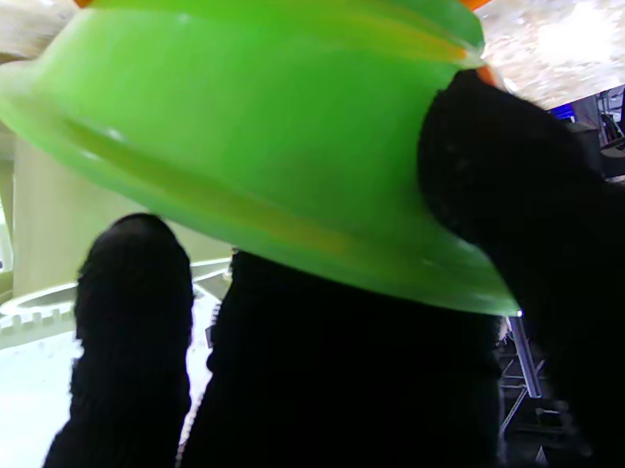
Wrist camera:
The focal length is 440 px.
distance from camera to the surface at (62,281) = 21.8cm.
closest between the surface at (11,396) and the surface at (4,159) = The surface at (4,159).
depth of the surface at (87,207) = 23.6cm.
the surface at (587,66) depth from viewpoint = 58.0cm.
